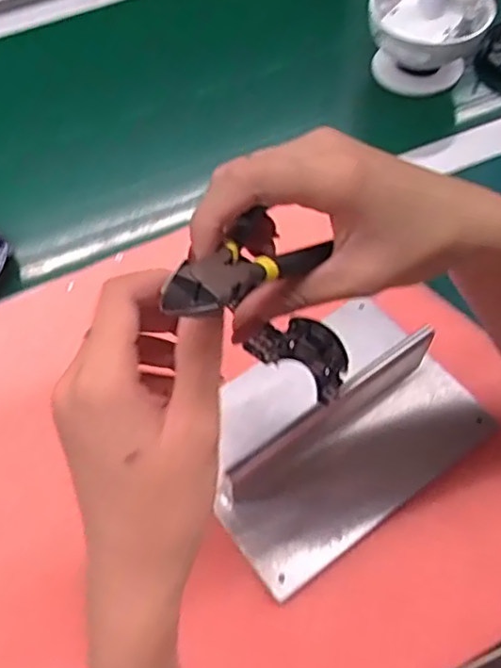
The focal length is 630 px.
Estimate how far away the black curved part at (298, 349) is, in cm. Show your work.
Endpoints: (261, 328), (343, 384)
Physical size ≈ 5.0 cm
Apparent size = √((343 − 261)² + (384 − 328)²) = 99 px
Depth = focal length × physical size / apparent size = 630 × 5.0 / 99 = 31.8 cm
